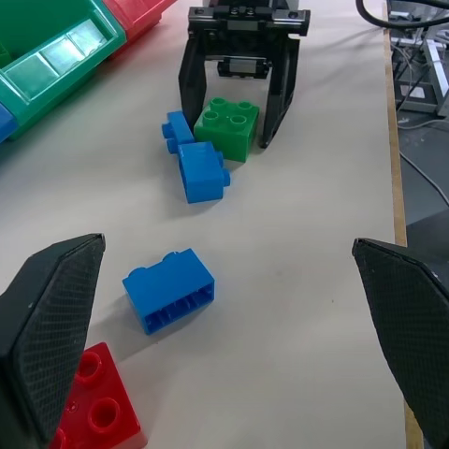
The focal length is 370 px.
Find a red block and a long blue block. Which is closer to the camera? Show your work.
Red block: at (98, 420), depth ≈ 11.0 cm
Long blue block: at (178, 135), depth ≈ 21.6 cm
Depths: 11.0 < 21.6
Answer: red block
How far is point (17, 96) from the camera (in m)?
0.20
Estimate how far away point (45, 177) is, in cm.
21.4
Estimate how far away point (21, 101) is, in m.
0.20
